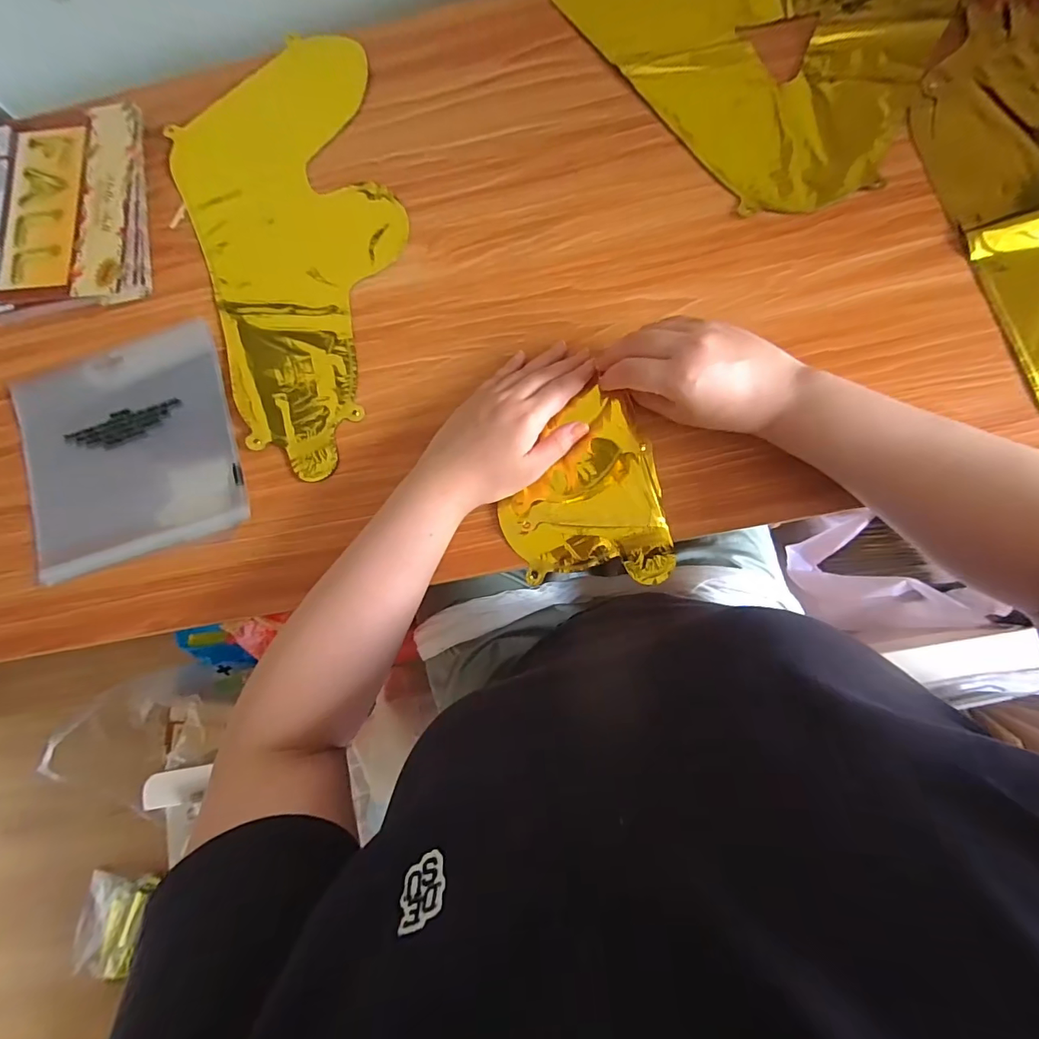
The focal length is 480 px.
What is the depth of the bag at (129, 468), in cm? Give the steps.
Endpoints: (28, 483), (231, 420)
Real span ≈ 19.3 cm
Apparent span = √((231 - 28)² + (483 - 420)²) = 213 px
Distance from the camera = focal length · real span / apparent span = 480 · 19.3 / 213 = 43.5 cm
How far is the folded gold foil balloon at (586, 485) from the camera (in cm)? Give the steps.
Endpoints: (587, 389), (587, 570)
Real span ≈ 14.6 cm
Apparent span = 570 - 389 = 181 px
Distance from the camera = focal length · real span / apparent span = 480 · 14.6 / 181 = 38.7 cm
